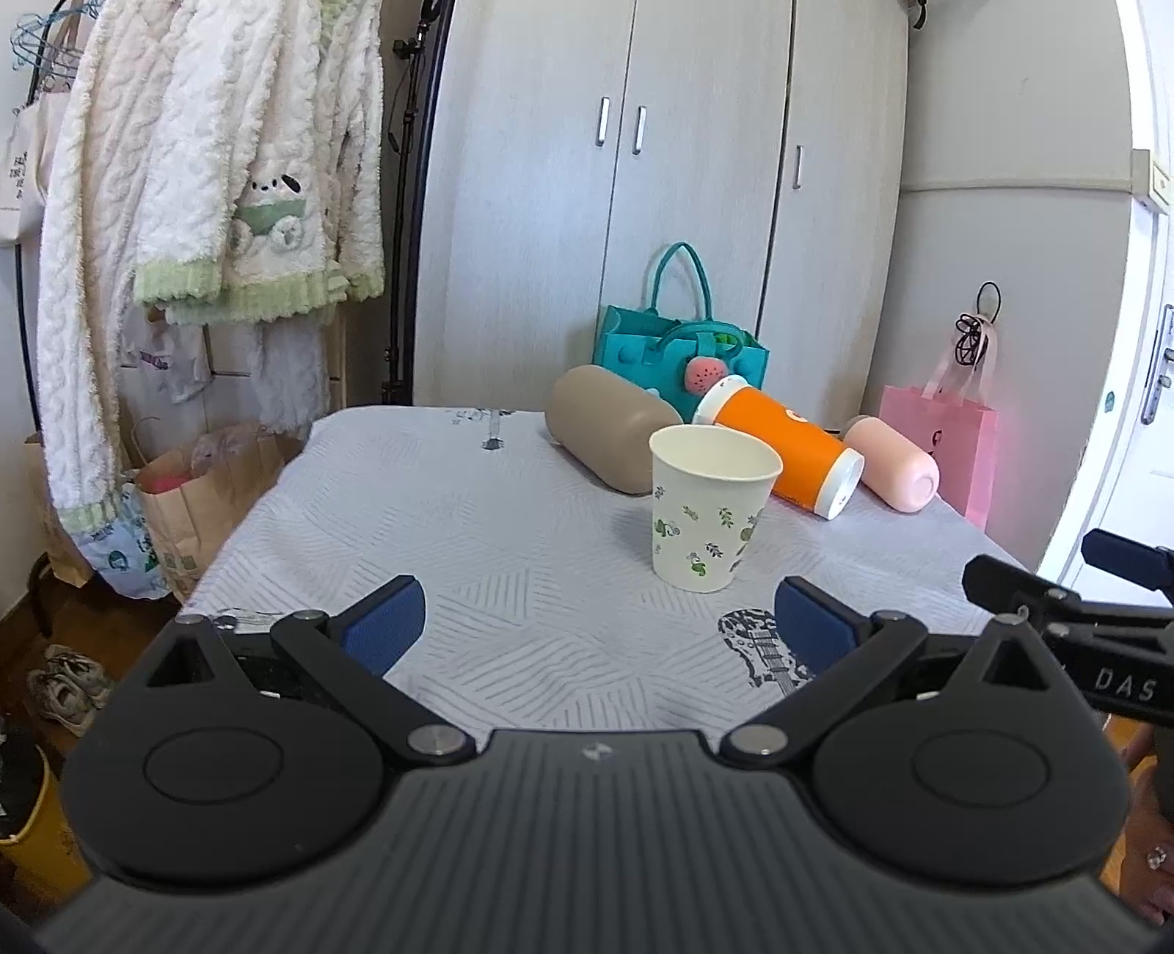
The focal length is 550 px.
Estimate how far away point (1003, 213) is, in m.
0.772
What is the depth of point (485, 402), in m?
1.064
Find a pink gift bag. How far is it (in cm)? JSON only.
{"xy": [955, 428], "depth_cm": 85.5}
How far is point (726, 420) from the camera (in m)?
0.440
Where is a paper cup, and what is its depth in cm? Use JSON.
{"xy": [715, 478], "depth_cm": 26.8}
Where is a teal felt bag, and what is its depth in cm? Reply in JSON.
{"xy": [650, 349], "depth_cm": 87.8}
